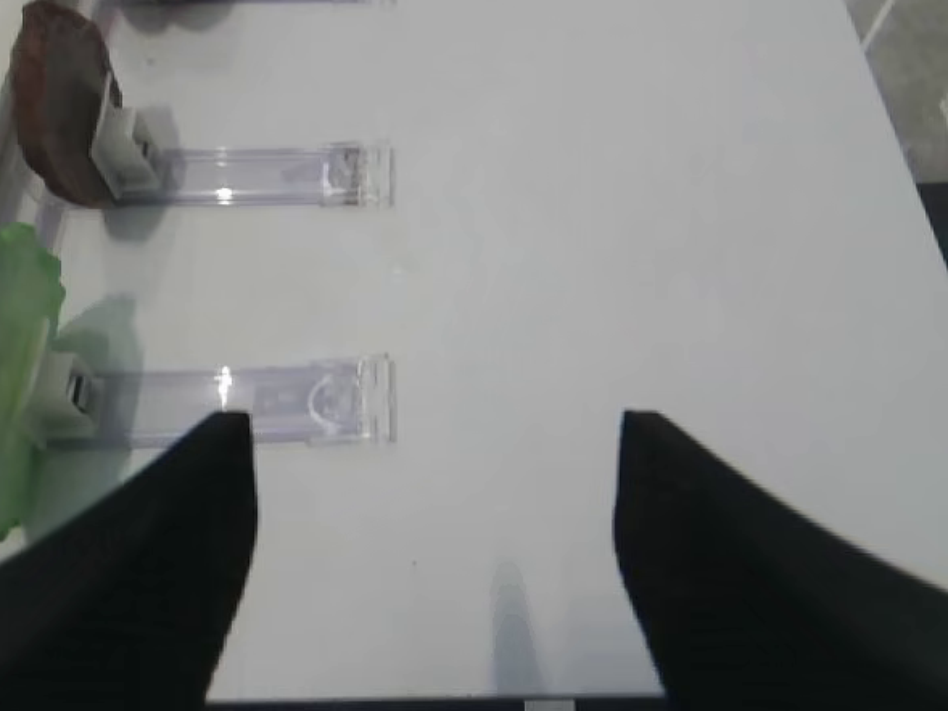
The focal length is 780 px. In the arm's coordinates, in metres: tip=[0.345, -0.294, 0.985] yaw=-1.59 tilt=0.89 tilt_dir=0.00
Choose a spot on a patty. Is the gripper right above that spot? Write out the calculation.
Patty: at (58, 102)
Spot straight below the gripper: (441, 629)
Gap right in the picture ≈ -0.162 m
Gap up in the picture ≈ 0.199 m
Picture right, in the arm's axes = (cos(yaw), sin(yaw)) = (cos(-1.59), sin(-1.59)) = (-0.019, -1.000)
Picture up, in the arm's axes = (-sin(yaw), cos(yaw)) = (1.000, -0.019)
Move = gap right * picture right + gap up * picture up = -0.162 * (-0.019, -1.000) + 0.199 * (1.000, -0.019) = (0.202, 0.158) m
New position = tip + move = (0.345, -0.294) + (0.202, 0.158) = (0.547, -0.136) m
Length of the move = sqrt(0.202^2 + 0.158^2) = 0.256 m
Lined up (within 0.02 m)? 0.256 >= 0.02, so no
